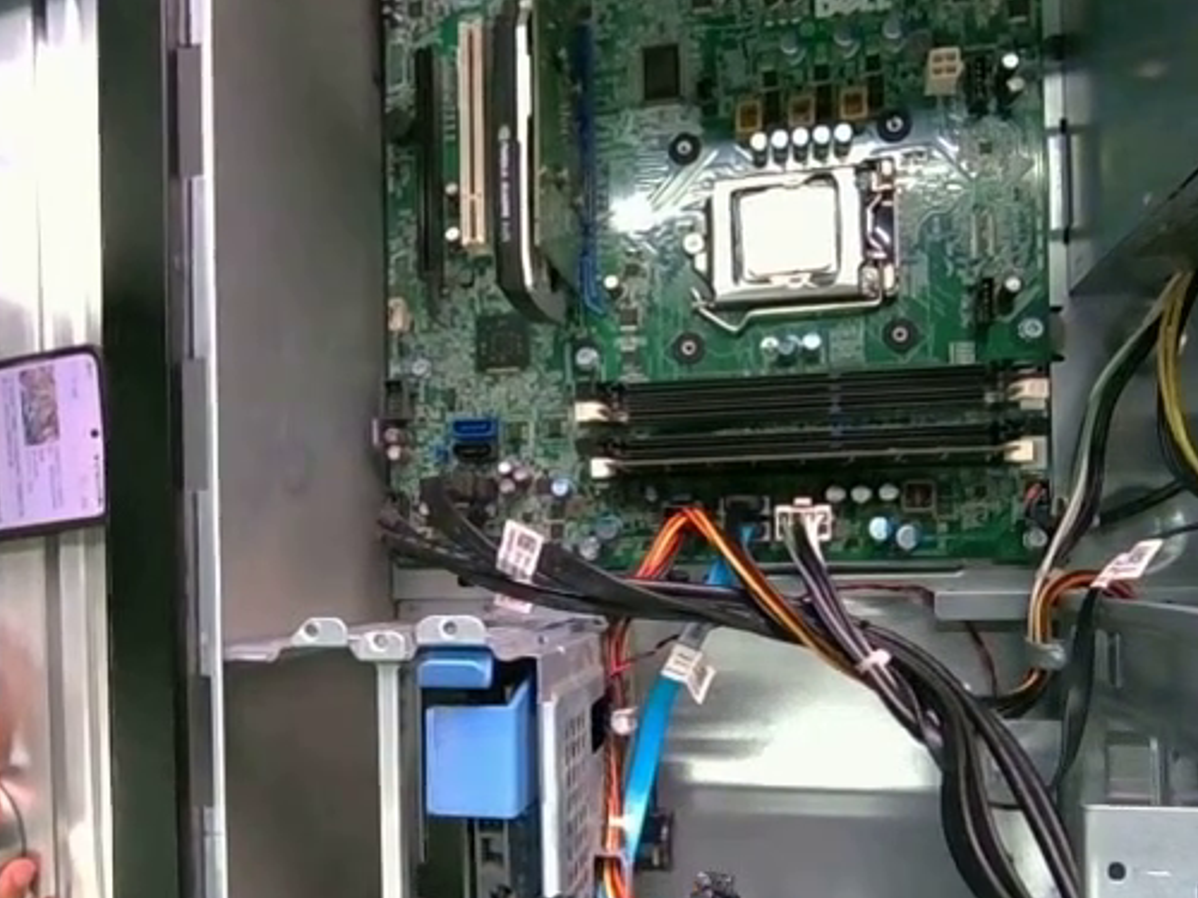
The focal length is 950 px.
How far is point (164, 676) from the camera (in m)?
0.225
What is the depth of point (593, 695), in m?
0.287
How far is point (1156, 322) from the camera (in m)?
0.310
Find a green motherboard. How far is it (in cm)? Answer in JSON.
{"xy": [719, 226], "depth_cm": 34.7}
